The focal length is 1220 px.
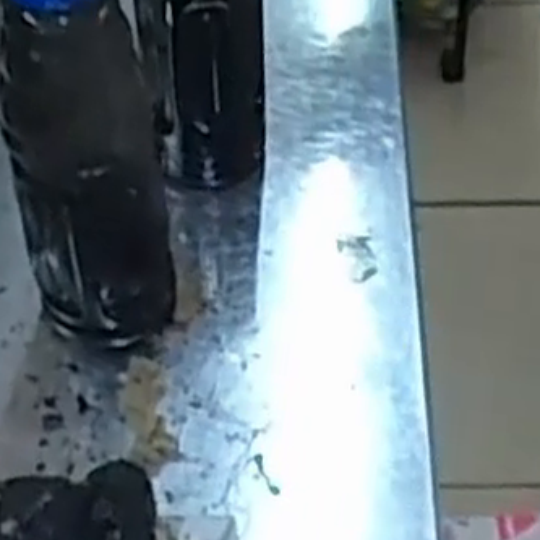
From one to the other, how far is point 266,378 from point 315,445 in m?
0.040

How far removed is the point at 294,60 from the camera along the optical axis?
27.11 inches

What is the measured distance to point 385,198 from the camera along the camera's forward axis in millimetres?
625

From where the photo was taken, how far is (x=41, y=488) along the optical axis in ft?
1.506

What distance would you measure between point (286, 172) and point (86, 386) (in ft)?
0.516

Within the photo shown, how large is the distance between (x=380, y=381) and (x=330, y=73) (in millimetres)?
206

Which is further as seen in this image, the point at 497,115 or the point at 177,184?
the point at 497,115

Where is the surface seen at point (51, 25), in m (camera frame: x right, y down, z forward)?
(-0.080, -0.089, 0.440)

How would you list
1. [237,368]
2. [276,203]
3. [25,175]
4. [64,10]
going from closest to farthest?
[64,10] → [25,175] → [237,368] → [276,203]

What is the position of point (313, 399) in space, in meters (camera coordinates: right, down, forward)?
(0.020, 0.058, 0.559)

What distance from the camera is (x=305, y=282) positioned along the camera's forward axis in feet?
1.969

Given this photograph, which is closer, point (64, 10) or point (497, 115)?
point (64, 10)

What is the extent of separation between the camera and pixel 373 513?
52.7cm

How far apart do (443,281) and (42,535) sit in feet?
4.219

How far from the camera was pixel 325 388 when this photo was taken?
56.3 centimetres

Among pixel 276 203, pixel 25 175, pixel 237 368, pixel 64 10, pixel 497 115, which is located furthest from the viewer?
pixel 497 115

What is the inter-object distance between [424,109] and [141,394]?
113.6 cm

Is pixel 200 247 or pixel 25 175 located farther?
pixel 200 247

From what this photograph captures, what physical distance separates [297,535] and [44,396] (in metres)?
0.133

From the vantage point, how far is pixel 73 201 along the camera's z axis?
1.642 ft

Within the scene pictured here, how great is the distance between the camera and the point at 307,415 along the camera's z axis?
55.5 cm

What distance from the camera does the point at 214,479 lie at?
53.7cm

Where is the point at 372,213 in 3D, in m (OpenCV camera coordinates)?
(0.051, -0.029, 0.619)
